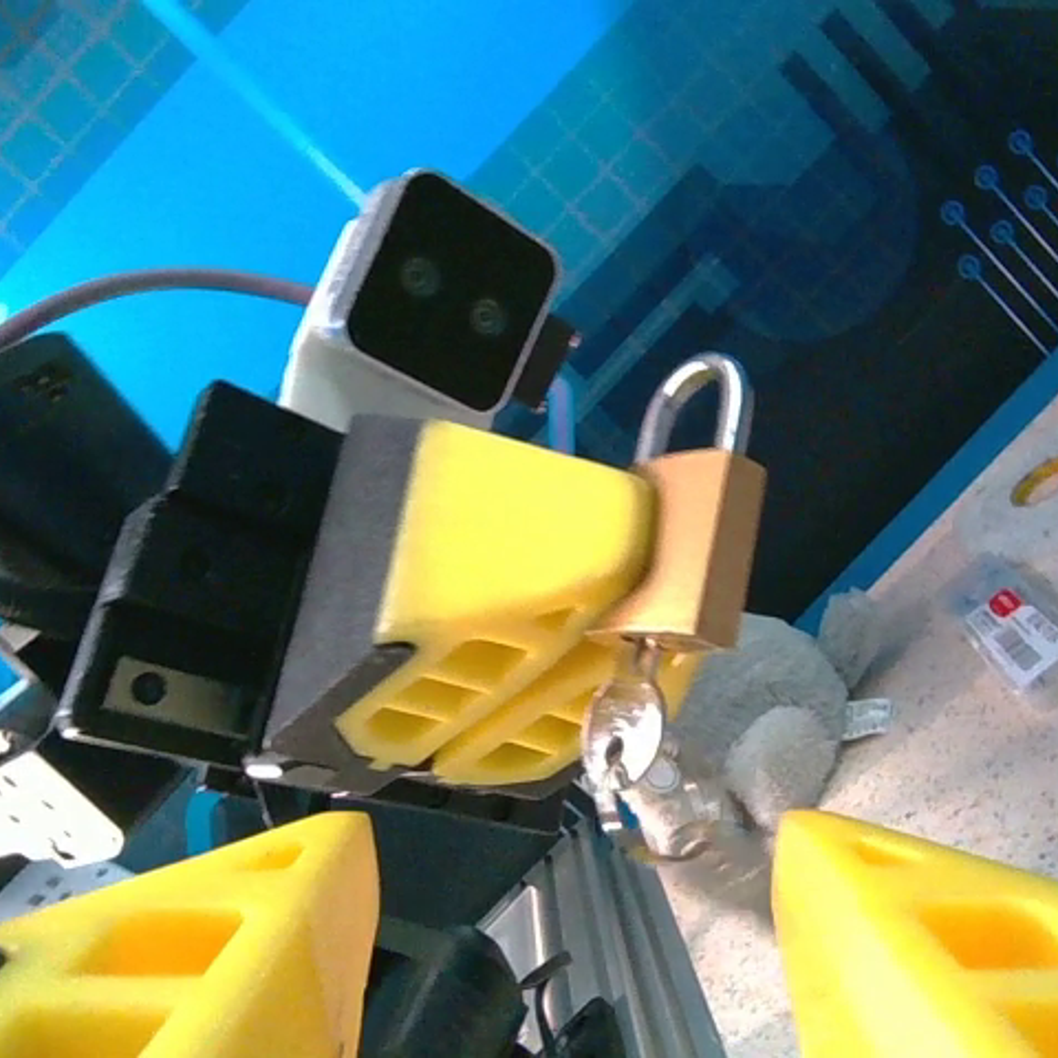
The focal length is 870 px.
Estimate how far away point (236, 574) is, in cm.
15.8
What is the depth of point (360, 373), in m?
0.184
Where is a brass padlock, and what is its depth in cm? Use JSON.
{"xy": [682, 607], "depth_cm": 10.5}
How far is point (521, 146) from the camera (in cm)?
62.5
